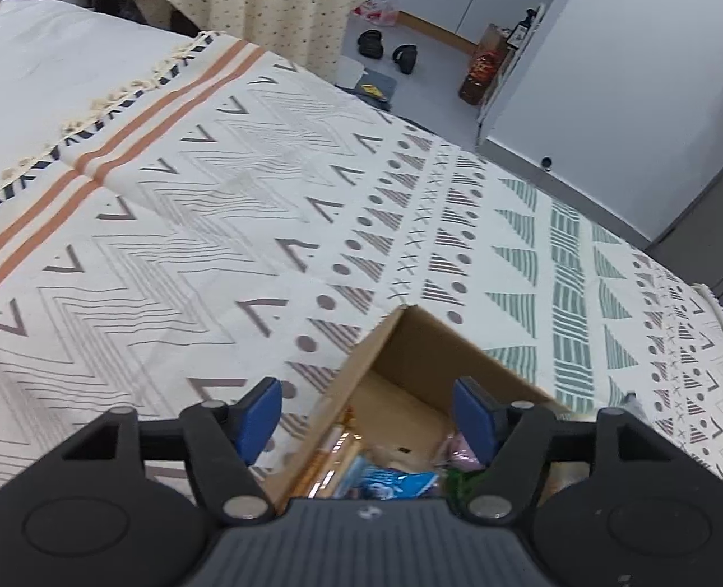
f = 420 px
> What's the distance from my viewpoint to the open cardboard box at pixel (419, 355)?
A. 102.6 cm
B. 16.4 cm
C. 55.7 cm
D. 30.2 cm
D
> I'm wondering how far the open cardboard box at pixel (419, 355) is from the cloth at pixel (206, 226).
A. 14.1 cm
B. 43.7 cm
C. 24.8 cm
C
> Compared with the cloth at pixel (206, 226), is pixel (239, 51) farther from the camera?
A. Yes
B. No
A
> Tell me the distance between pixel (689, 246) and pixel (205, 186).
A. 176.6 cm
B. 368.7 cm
A
